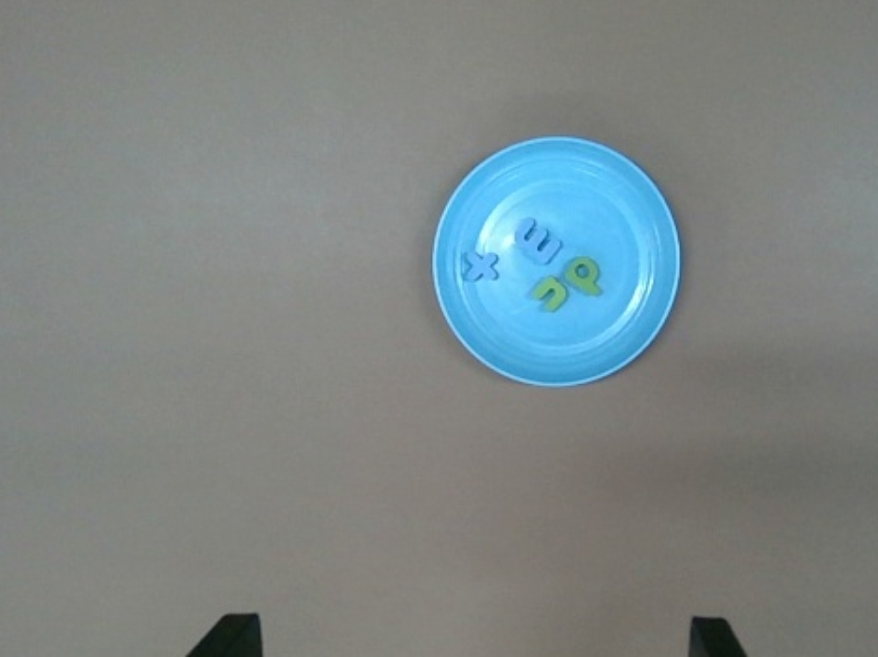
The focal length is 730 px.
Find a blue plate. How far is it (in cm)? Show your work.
Position in the image: (558, 249)
Edge pixels: (556, 137), (556, 386)
Span in pixels = 386 − 137 = 249 px
Physical span ≈ 20.0 cm
Distance = focal length × physical span ÷ span in pixels = 730 × 20.0 ÷ 249 = 58.6 cm
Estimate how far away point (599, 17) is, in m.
0.579
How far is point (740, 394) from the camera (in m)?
0.623
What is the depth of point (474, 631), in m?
0.666
